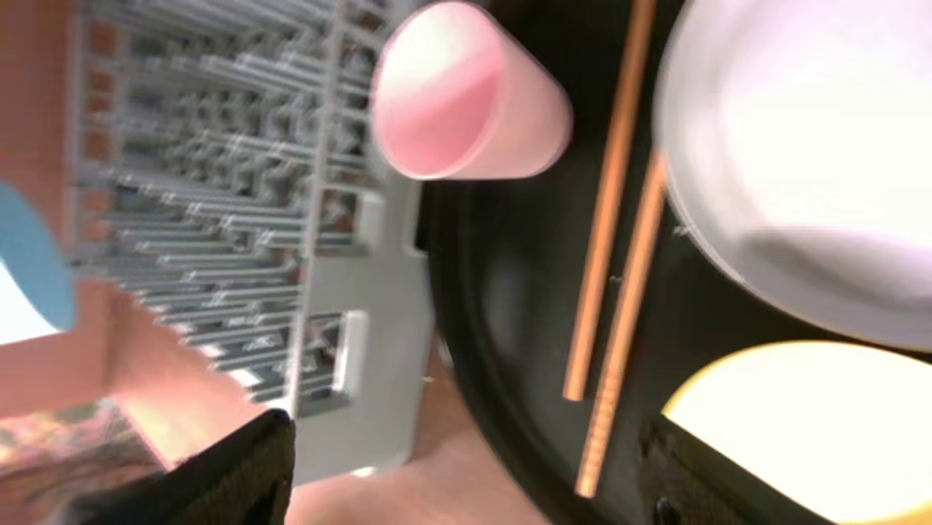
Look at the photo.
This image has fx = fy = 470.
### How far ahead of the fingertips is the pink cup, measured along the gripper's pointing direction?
186 mm.

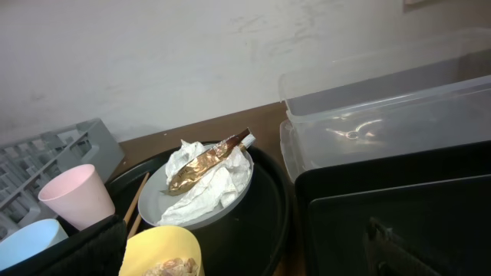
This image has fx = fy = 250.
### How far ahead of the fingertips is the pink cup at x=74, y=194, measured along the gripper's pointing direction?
198 mm.

